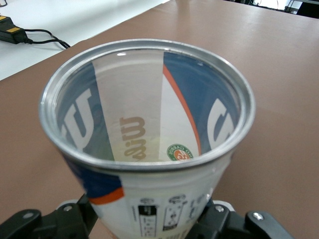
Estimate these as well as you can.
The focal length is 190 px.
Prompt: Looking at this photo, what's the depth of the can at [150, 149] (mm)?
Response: Roughly 179 millimetres.

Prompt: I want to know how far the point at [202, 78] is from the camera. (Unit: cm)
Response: It's about 12.7 centimetres away.

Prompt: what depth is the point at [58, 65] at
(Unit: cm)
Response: Estimated at 46.1 centimetres.

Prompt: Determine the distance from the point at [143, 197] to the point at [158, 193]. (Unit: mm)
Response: 7 millimetres

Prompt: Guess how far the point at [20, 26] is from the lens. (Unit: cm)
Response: About 62.6 centimetres from the camera.

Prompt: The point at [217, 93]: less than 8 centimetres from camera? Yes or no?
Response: no

